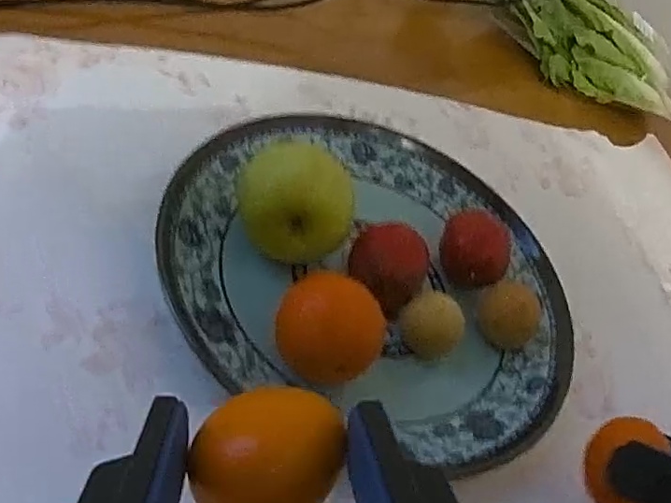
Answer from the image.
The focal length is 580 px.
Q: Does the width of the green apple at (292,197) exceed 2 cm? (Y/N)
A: Y
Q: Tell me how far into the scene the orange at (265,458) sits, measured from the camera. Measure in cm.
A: Around 11 cm.
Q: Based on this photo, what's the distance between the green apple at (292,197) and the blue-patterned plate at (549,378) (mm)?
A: It comes to 123 mm.
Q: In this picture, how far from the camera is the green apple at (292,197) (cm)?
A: Close to 20 cm.
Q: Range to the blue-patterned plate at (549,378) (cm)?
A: Its depth is about 20 cm.
